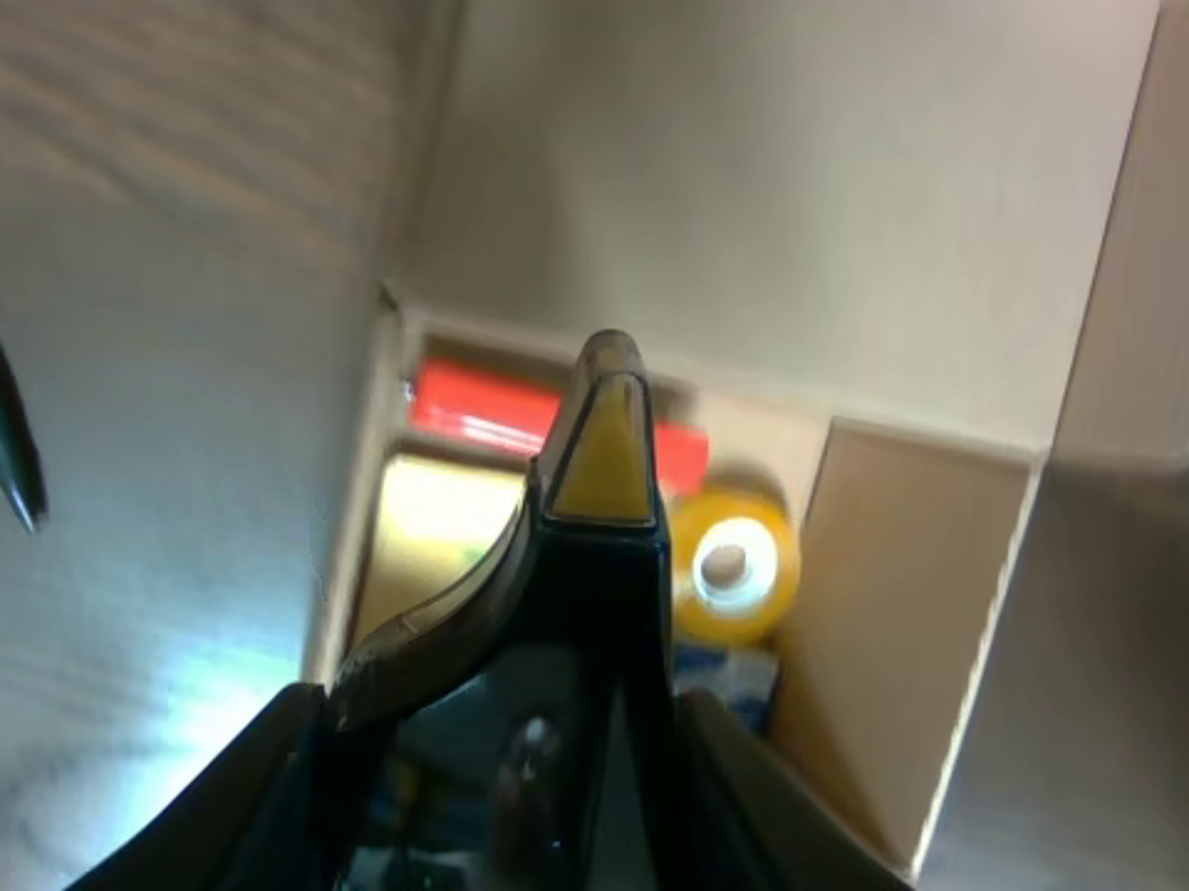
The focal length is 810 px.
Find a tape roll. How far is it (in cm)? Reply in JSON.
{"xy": [736, 543], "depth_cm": 31.1}
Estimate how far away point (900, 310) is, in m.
0.215
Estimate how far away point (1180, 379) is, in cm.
20.1
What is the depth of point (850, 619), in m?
0.288
